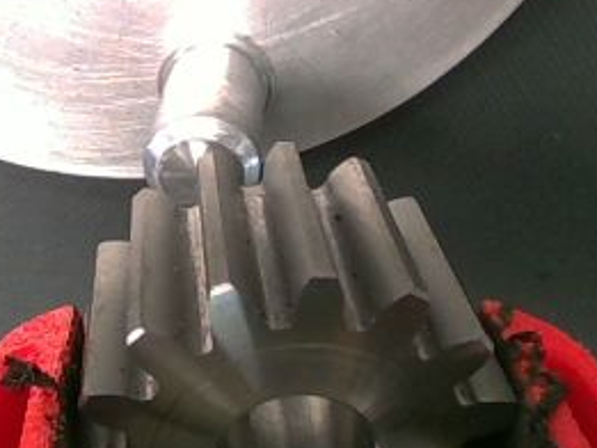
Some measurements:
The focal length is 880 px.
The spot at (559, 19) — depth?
0.135 m
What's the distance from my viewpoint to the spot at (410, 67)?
0.133 m
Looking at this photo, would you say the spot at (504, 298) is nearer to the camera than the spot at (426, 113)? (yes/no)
No
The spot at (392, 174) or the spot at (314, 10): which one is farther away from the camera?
The spot at (392, 174)
